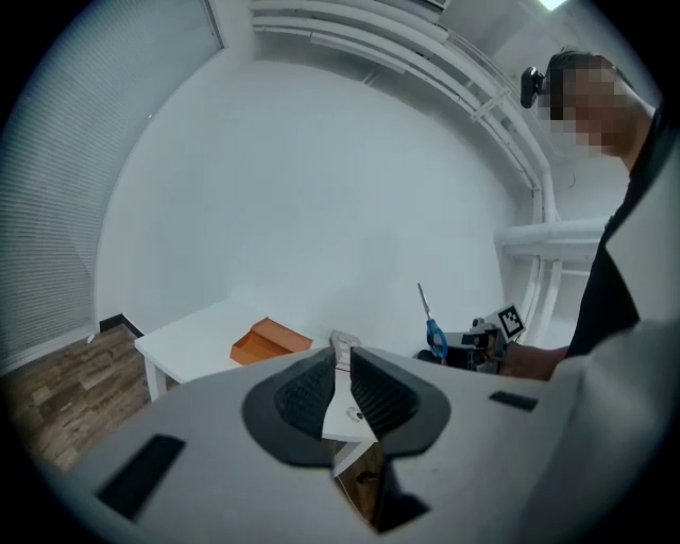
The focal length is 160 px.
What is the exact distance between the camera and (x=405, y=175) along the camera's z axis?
2.953ft

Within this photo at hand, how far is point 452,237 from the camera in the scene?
38.51 inches

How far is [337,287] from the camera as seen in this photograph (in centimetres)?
88.9

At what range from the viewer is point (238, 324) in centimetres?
63.1

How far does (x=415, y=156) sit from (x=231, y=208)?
121.9cm

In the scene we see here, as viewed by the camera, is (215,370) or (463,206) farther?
(463,206)

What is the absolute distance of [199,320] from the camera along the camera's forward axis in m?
0.50

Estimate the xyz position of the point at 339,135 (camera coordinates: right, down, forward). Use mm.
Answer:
(-7, -842, 823)

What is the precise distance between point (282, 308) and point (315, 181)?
740 mm

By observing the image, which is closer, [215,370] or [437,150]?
[215,370]

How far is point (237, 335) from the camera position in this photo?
55.7 cm

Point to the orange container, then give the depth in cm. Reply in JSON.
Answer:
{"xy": [266, 342], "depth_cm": 54.7}

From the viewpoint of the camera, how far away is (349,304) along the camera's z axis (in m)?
0.91

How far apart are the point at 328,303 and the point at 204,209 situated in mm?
922

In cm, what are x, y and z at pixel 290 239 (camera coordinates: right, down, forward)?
(-26.9, -16.8, 83.4)

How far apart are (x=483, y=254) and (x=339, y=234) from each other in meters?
1.18

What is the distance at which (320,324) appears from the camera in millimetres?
892
